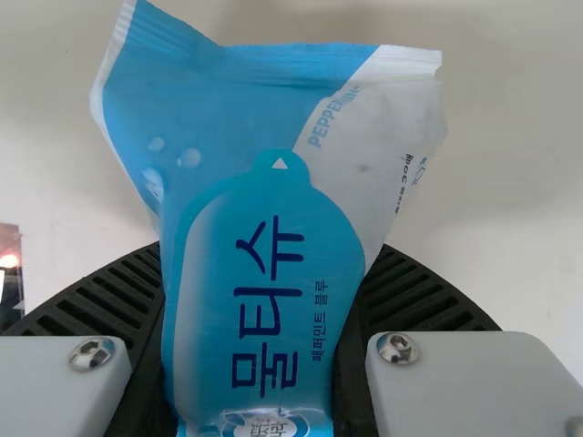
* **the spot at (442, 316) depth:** 77mm
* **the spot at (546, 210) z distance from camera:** 143mm
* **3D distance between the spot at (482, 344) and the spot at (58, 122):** 147mm
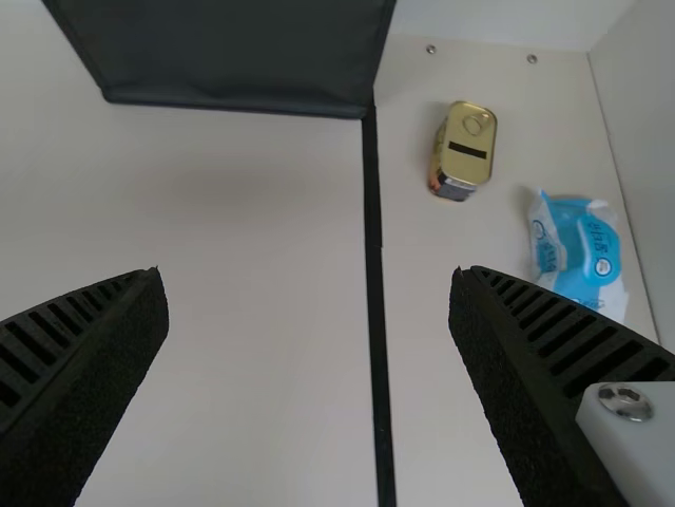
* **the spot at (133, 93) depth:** 445mm
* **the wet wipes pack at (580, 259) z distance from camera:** 400mm
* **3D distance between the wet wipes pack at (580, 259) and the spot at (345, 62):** 301mm
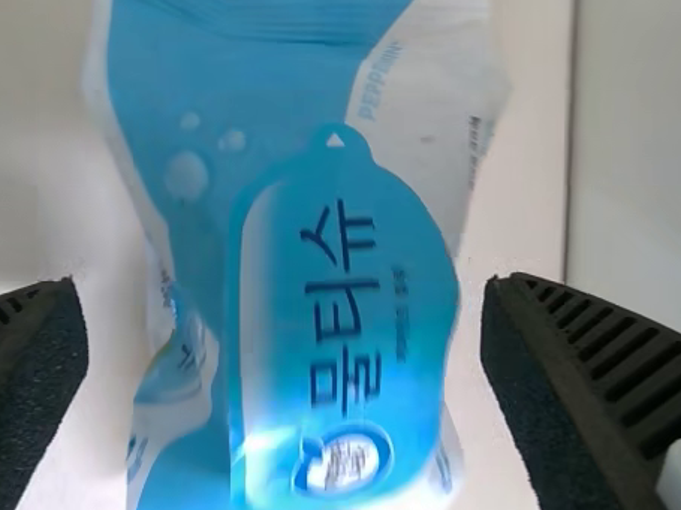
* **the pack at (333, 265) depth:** 97mm
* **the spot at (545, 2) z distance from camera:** 176mm
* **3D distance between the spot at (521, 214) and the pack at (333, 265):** 110mm
